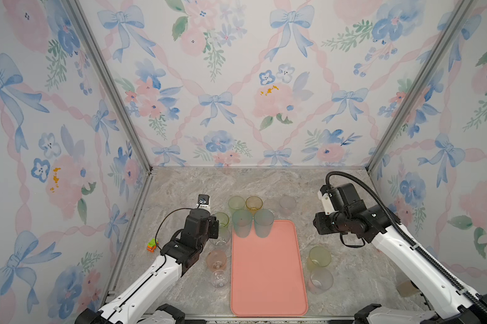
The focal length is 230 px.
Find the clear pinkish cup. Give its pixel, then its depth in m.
(320, 280), 0.845 m
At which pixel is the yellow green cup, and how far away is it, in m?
(316, 258), 0.910 m
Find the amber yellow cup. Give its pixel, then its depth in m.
(254, 201), 1.027 m
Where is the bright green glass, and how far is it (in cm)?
(223, 217), 96.5 cm
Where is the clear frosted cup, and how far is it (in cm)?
(275, 208), 106.8 cm
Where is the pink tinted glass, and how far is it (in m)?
(216, 261), 0.907 m
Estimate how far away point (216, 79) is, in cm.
93.4
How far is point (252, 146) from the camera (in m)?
1.181
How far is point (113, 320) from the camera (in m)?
0.417
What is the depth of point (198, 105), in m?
1.009
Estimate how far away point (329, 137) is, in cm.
115.2
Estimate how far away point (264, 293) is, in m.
0.829
